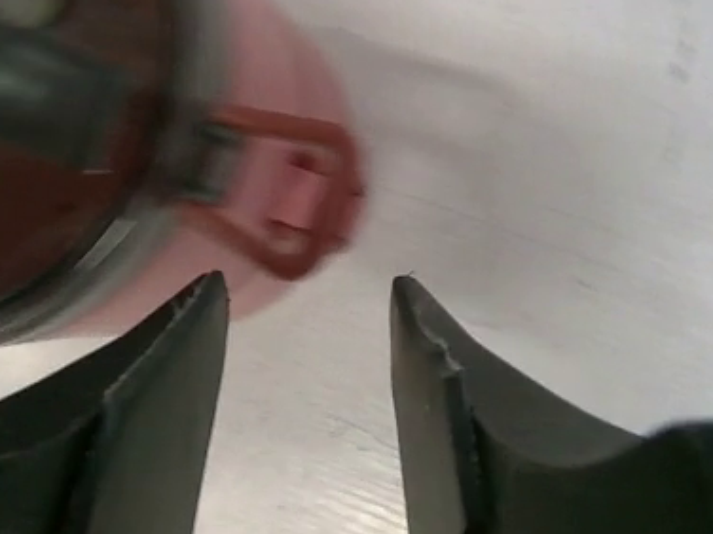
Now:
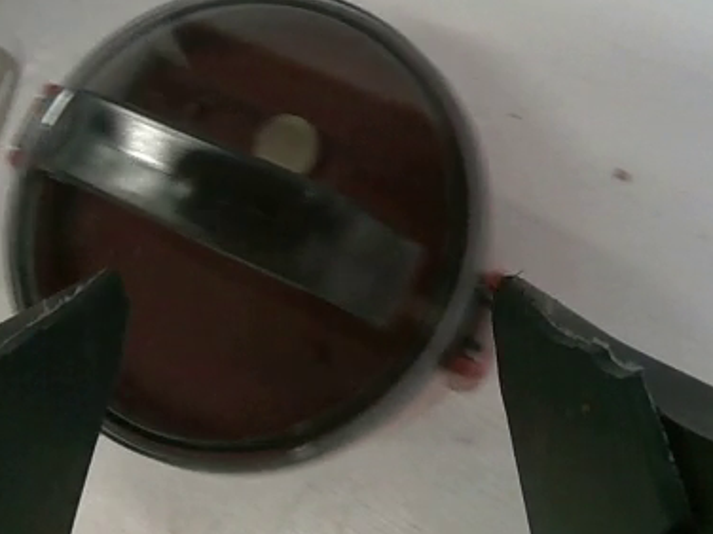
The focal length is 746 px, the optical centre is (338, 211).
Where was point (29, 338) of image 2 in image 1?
on the gripper
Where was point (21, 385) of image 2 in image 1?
on the gripper
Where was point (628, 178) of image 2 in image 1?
out of view
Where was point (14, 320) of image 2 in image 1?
on the gripper
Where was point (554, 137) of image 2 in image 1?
out of view
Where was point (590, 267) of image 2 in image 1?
[400, 66]
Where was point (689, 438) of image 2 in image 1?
on the gripper
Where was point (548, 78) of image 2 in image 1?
out of view
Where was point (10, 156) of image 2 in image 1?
out of view
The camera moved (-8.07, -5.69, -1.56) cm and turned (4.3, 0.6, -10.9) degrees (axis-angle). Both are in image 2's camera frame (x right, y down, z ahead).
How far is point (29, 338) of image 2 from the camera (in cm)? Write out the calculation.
Match in image 1: it moves with the camera, so can't triangulate
Depth ≈ 10.6 cm
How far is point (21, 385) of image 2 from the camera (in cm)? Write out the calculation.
Match in image 1: it moves with the camera, so can't triangulate
Depth ≈ 10.1 cm
